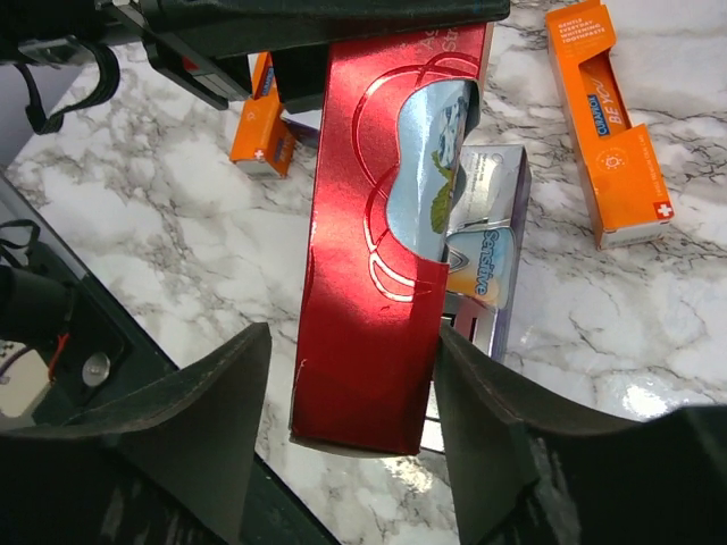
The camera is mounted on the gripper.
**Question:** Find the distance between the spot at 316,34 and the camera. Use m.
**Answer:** Somewhere near 0.112 metres.

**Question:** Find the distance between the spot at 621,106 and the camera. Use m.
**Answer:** Somewhere near 0.281 metres.

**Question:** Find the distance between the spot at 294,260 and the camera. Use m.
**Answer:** Somewhere near 0.353 metres.

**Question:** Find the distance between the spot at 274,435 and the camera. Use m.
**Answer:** Somewhere near 0.314 metres.

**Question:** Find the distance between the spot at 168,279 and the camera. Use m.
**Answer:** Somewhere near 0.394 metres.

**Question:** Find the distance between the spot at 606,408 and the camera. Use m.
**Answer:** Somewhere near 0.249 metres.

